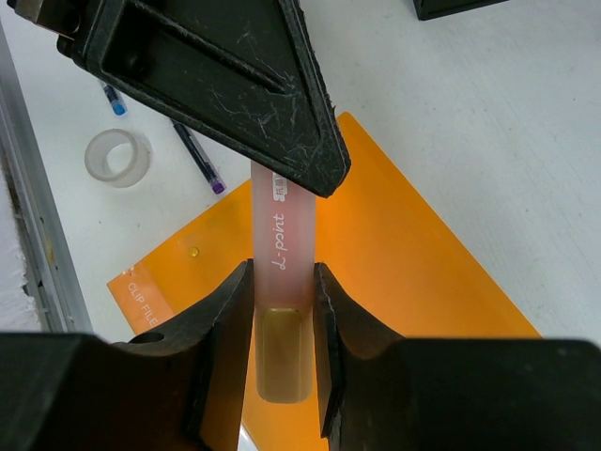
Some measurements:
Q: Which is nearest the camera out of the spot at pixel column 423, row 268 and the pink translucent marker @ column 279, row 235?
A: pink translucent marker @ column 279, row 235
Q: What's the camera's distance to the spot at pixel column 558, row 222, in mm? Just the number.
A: 279
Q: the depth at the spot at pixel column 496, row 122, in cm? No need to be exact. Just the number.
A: 30
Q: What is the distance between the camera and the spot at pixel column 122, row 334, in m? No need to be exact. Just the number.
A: 0.31
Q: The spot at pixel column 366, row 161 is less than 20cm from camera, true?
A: no
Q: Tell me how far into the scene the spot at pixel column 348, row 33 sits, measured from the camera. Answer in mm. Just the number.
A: 329
